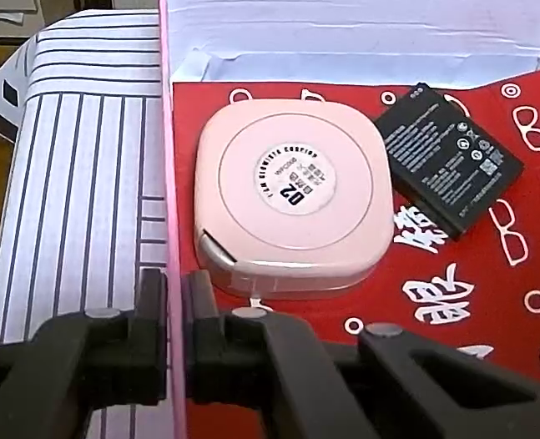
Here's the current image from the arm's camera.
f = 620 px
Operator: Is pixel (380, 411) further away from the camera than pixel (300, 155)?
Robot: no
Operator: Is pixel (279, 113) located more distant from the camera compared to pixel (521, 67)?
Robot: no
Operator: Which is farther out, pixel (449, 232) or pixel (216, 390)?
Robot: pixel (449, 232)
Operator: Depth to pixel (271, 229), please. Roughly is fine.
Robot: approximately 22 cm
